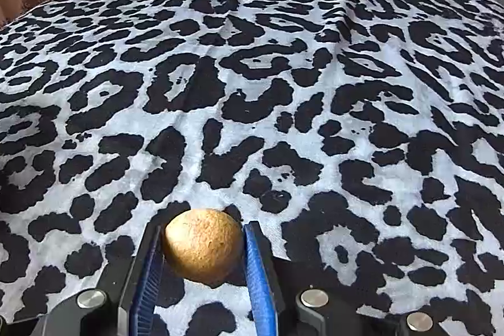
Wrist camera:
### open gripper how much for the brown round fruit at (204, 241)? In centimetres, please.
roughly 2.6 cm

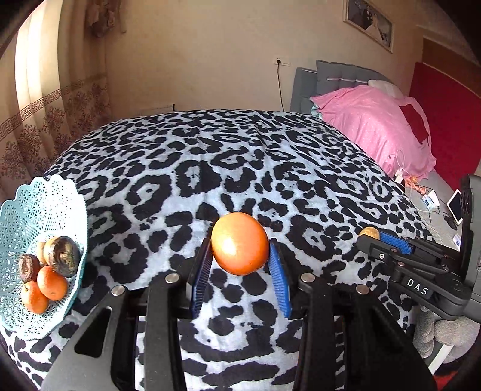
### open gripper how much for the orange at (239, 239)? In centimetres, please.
roughly 3.5 cm

